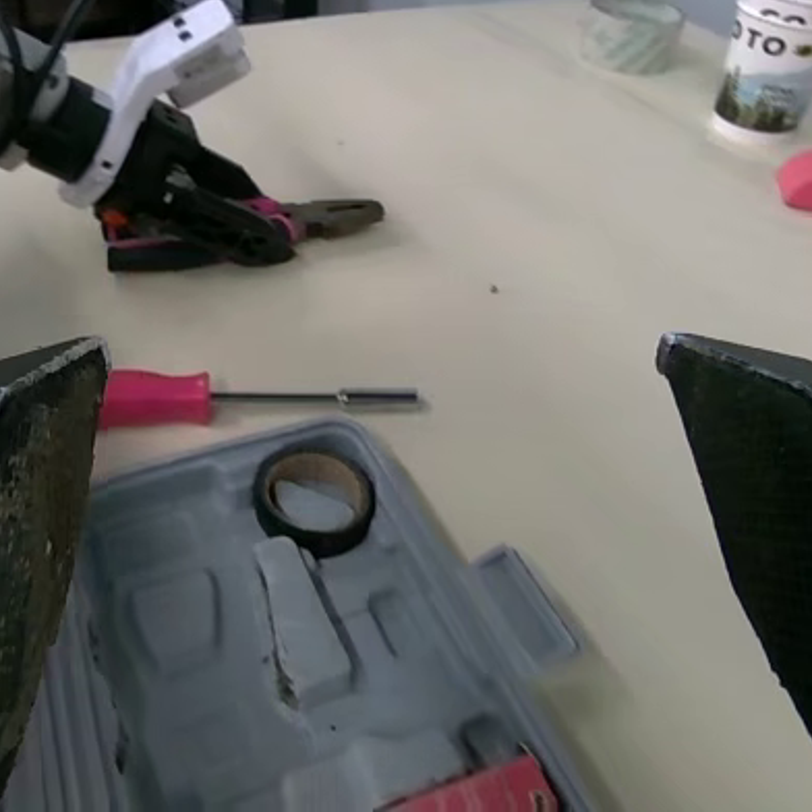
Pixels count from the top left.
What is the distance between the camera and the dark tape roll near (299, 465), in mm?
307 mm
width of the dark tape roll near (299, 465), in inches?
1.7 in
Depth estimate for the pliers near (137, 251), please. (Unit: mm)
413 mm
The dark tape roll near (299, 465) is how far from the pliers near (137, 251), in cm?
16.2 cm
